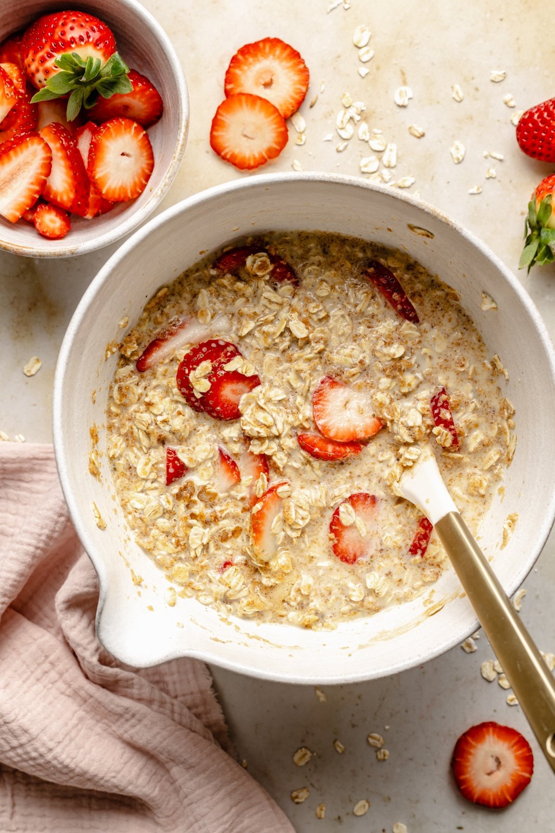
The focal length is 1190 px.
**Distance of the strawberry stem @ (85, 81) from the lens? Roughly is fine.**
0.39 meters.

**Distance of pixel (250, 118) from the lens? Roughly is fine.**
0.40 meters.

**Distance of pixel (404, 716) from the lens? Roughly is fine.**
0.42 meters.

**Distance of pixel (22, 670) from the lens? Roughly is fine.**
0.40 meters.

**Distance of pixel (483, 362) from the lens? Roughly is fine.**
0.39 meters.

